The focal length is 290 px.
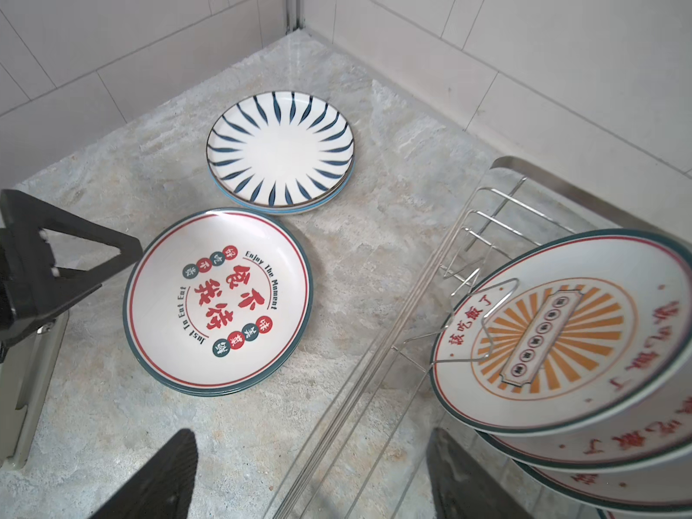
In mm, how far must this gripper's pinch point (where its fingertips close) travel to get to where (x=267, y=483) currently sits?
215

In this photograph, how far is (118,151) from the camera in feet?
1.293

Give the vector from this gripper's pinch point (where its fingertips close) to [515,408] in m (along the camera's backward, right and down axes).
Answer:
(-0.121, 0.128, 0.039)

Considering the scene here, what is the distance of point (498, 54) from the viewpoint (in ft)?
1.454

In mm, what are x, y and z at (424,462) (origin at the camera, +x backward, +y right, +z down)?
(-277, 72, 181)

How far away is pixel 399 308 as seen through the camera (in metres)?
0.345

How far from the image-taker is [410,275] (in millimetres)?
367

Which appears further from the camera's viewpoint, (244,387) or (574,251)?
(574,251)

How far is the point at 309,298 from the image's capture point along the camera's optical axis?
304 millimetres

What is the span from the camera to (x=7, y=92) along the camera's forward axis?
1.115 feet

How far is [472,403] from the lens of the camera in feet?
0.766

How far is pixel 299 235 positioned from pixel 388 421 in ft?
0.722

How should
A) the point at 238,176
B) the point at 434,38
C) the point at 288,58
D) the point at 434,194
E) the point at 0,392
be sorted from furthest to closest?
the point at 288,58 → the point at 434,38 → the point at 434,194 → the point at 238,176 → the point at 0,392

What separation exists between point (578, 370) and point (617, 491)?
2.43 inches

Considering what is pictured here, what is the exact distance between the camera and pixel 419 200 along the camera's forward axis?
0.423 meters

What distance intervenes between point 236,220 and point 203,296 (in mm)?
92

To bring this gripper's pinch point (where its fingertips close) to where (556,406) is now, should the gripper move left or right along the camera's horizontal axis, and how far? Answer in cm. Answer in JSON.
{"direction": "right", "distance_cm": 14.1}

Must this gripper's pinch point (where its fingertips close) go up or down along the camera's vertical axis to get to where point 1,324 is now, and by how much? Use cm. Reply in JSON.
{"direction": "up", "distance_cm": 2.5}

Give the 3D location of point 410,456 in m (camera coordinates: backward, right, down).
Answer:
(-0.278, 0.060, 0.177)

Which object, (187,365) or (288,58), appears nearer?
(187,365)

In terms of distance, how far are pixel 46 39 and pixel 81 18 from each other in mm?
52

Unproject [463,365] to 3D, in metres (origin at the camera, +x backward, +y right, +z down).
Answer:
(-0.279, 0.105, 0.092)

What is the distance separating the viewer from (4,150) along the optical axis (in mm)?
362

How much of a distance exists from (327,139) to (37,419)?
1.476 ft

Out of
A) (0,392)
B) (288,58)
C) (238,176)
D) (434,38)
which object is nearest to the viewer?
(0,392)

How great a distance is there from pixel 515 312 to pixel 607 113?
288mm
